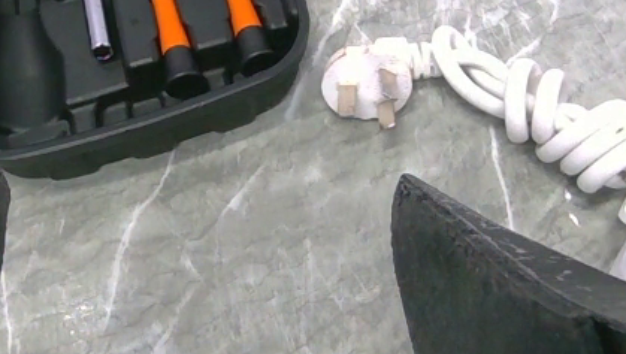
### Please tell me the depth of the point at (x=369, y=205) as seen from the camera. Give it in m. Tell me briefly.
Depth: 0.243 meters.

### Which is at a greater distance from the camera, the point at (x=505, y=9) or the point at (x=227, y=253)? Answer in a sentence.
The point at (x=505, y=9) is deeper.

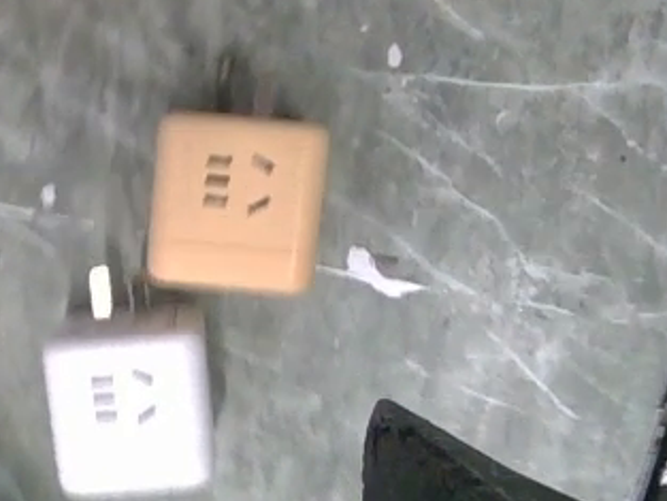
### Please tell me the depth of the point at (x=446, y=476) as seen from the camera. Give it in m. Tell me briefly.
Depth: 0.114 meters.

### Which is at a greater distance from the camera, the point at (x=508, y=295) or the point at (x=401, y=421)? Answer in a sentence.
The point at (x=508, y=295) is deeper.

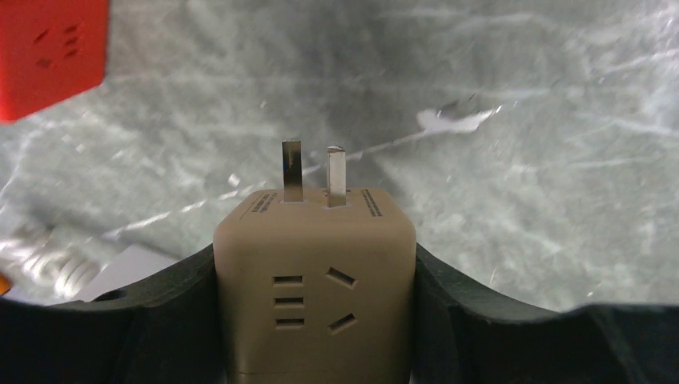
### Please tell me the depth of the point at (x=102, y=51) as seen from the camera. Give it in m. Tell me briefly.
Depth: 0.181 meters.

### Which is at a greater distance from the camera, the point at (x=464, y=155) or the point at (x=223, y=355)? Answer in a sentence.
The point at (x=464, y=155) is deeper.

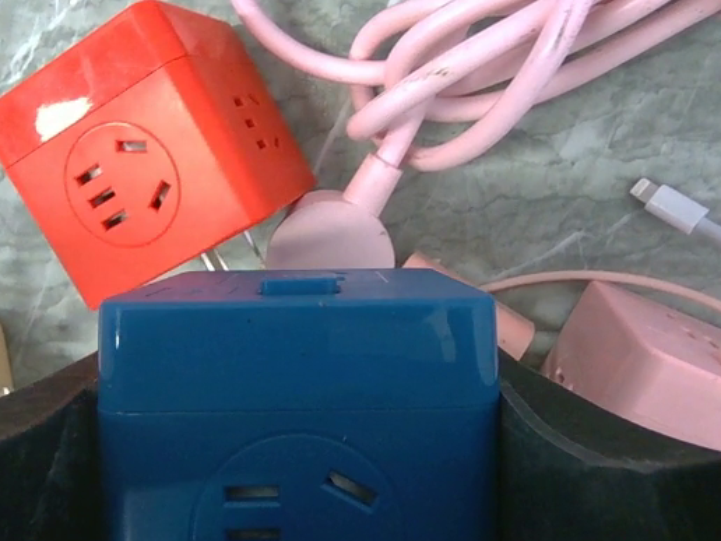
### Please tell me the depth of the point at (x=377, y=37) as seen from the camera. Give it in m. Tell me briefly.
Depth: 0.165 meters.

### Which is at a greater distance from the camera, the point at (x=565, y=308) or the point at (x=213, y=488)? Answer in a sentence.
The point at (x=565, y=308) is deeper.

